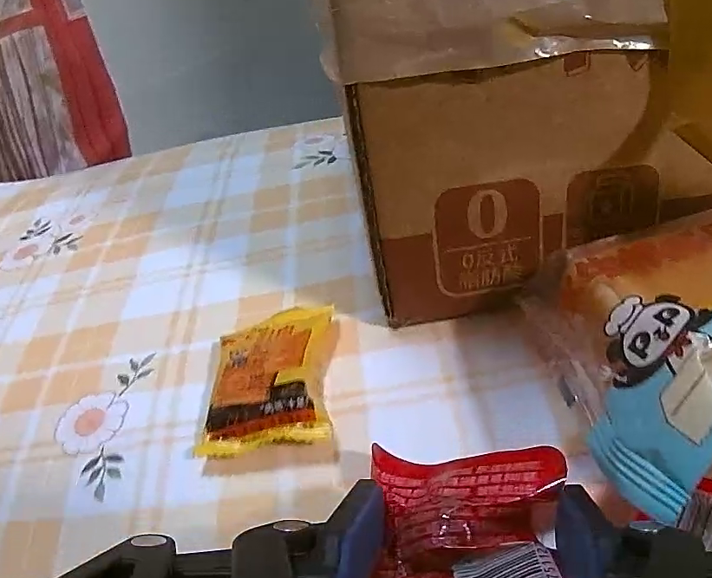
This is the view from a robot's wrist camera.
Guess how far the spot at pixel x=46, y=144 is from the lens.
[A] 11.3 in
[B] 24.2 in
B
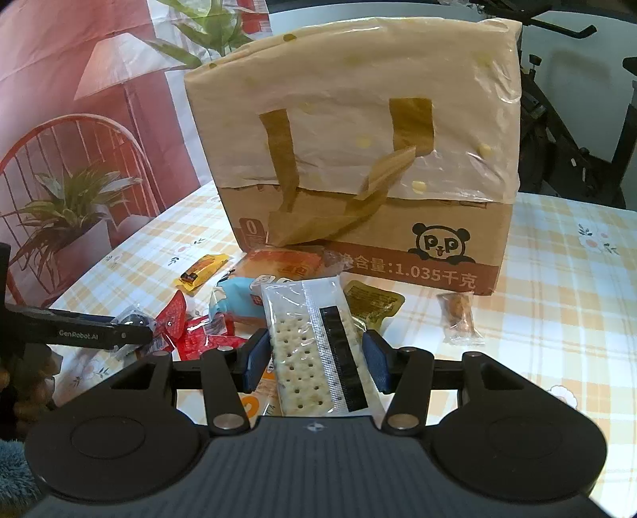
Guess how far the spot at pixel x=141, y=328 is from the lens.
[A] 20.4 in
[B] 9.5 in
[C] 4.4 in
B
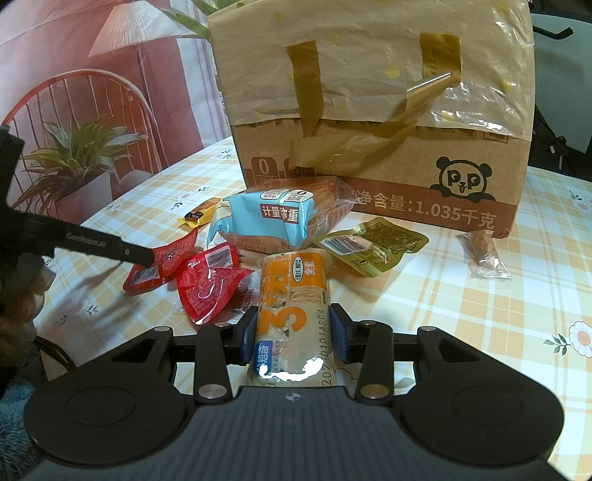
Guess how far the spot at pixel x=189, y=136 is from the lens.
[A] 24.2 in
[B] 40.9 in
A
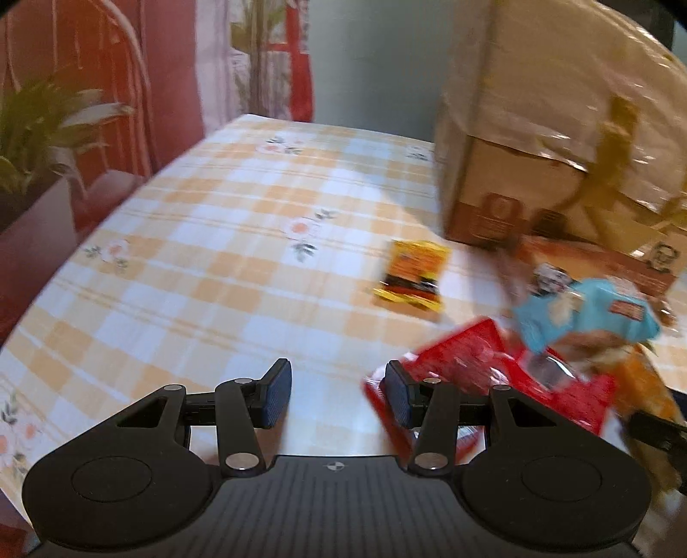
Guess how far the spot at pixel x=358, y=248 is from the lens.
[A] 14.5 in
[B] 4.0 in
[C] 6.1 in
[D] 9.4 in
D
